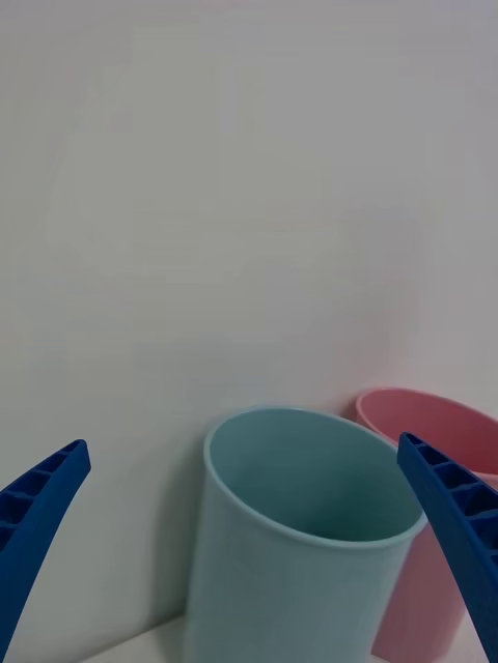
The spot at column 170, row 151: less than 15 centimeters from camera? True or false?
false

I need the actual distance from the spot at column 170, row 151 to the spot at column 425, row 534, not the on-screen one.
36.2 centimeters

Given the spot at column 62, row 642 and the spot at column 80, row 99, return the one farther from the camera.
the spot at column 62, row 642

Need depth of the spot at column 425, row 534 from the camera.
34.5 centimeters

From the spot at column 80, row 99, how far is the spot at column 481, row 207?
42.7 centimeters

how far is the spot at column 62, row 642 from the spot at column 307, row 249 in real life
38.9 centimeters

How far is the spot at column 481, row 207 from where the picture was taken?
45.7 centimeters

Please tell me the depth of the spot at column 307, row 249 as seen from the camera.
34.3 centimeters

